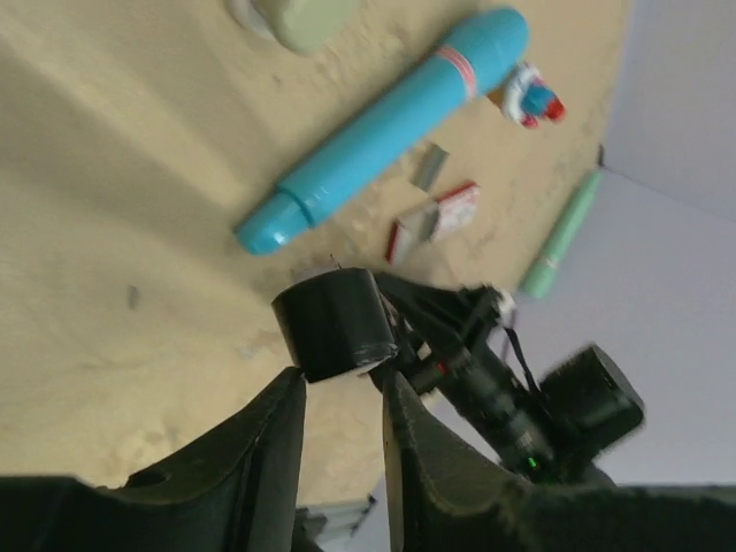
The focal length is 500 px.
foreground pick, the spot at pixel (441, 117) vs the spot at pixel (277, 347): the spot at pixel (441, 117)
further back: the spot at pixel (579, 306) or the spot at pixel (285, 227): the spot at pixel (579, 306)
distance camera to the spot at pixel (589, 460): 38.7 cm
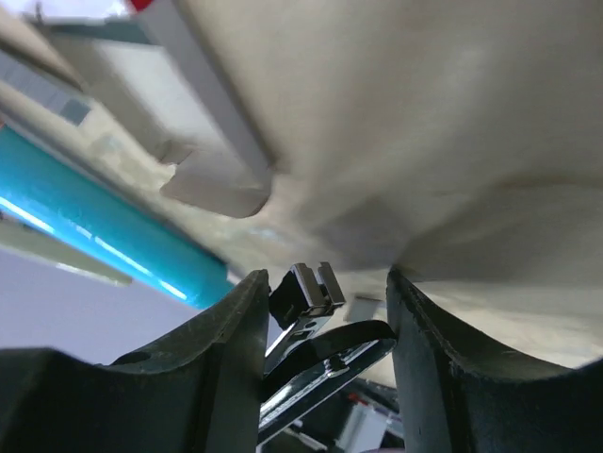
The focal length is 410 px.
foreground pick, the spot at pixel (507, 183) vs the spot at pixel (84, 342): the spot at pixel (507, 183)
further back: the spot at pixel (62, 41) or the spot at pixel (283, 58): the spot at pixel (62, 41)
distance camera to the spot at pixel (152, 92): 10.9 cm
